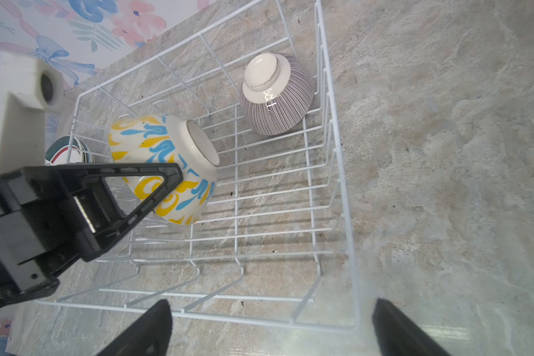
The range from the camera to the yellow-blue bowl at 168,156 is 188 mm.
The range from the camera to the purple-striped bowl at 278,96 is 271 mm.
In its own frame, the gripper should go toward the purple-striped bowl at 278,96 by 11 mm to the right and 63 mm up.
Looking through the wrist camera, the vertical separation between the gripper's forward line and the yellow-blue bowl at 168,156 is 27 mm up.
Horizontally, the yellow-blue bowl at 168,156 is offset from the gripper to the left.
